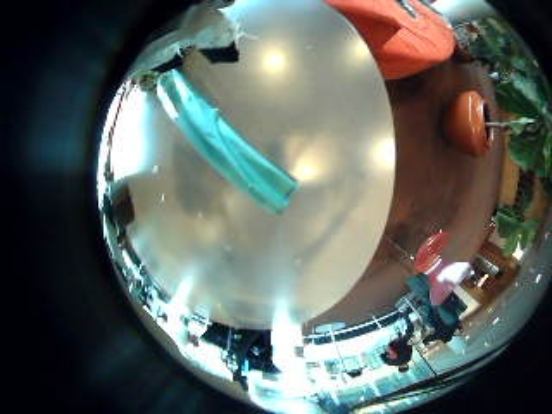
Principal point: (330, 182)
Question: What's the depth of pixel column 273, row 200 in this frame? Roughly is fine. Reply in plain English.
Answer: Maybe 100 millimeters.

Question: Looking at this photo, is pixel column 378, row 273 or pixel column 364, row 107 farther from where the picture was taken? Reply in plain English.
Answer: Pixel column 378, row 273 is the more distant one.

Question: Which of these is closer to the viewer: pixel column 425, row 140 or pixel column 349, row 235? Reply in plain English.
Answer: That's pixel column 349, row 235.

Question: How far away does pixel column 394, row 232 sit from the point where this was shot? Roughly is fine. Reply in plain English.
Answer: I'd say 1222 millimeters.

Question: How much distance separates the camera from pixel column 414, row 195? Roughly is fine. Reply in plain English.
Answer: Roughly 1170 millimeters from the viewpoint.

